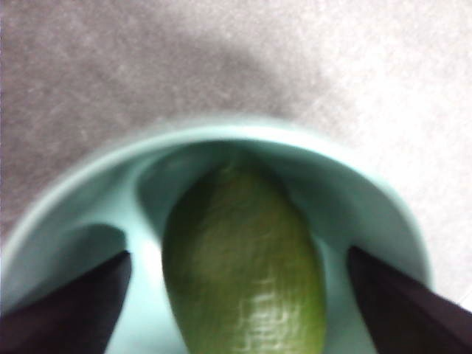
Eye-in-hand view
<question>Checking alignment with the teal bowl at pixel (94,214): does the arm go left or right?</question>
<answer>left</answer>
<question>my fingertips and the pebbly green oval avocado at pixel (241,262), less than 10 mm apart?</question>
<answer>nope</answer>
